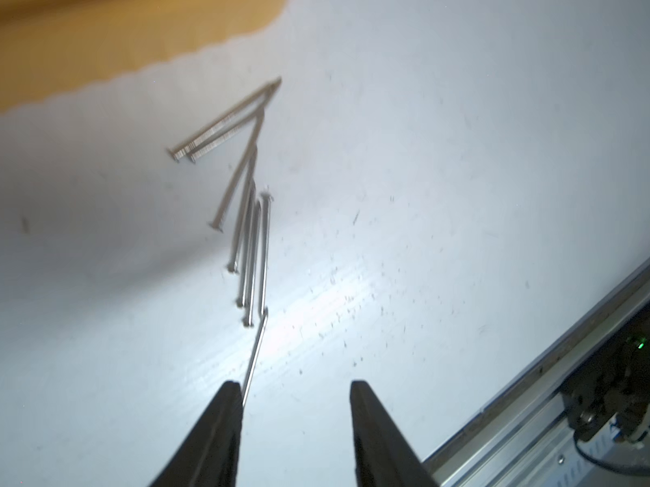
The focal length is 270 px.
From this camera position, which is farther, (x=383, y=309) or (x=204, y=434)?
(x=383, y=309)

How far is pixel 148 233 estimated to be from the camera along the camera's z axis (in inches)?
5.81

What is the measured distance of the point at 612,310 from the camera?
0.341m

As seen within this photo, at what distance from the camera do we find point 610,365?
328 mm

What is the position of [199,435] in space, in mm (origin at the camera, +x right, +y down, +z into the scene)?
(-32, 46, 68)

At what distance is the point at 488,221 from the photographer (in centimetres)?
25.1

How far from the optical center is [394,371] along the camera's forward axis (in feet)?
0.745

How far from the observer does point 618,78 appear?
301 millimetres

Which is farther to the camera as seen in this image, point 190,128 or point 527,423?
point 527,423

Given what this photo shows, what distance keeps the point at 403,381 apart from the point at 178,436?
0.168 meters

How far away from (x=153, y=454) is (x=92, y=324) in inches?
3.33

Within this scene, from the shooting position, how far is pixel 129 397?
0.152m

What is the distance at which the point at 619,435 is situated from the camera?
330mm

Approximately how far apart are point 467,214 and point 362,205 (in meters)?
0.100

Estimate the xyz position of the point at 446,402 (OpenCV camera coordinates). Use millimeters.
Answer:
(104, 130, 253)

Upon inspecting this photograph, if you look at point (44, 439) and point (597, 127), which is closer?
point (44, 439)

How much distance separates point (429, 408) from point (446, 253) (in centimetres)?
12.5

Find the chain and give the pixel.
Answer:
(251, 236)
